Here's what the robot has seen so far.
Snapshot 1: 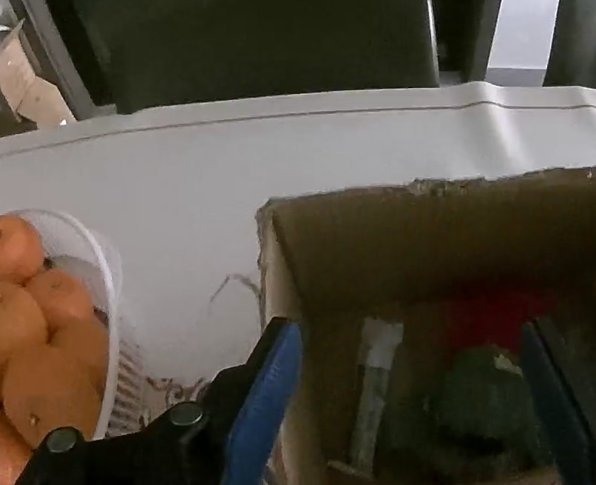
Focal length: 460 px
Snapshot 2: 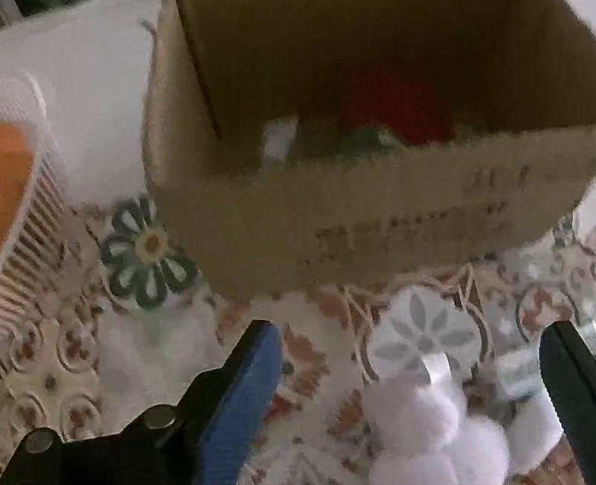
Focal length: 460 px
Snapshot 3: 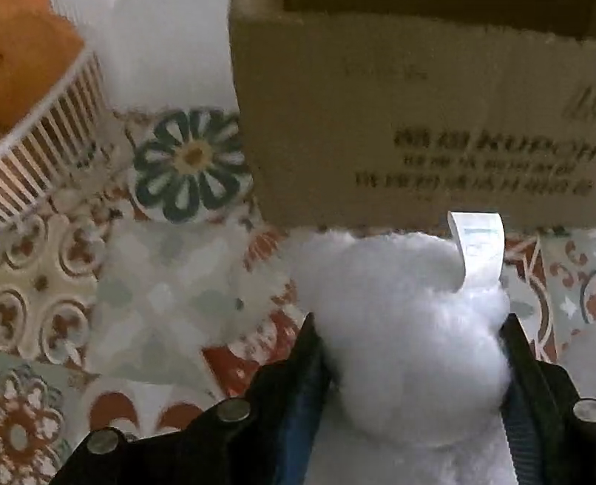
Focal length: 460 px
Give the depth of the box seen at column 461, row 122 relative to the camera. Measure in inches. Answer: 6.9 inches
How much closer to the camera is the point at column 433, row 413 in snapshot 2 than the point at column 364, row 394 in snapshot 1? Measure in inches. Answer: 3.2 inches
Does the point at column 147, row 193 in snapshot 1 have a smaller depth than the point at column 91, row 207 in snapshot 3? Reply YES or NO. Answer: NO
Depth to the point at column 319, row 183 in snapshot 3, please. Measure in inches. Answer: 9.0 inches
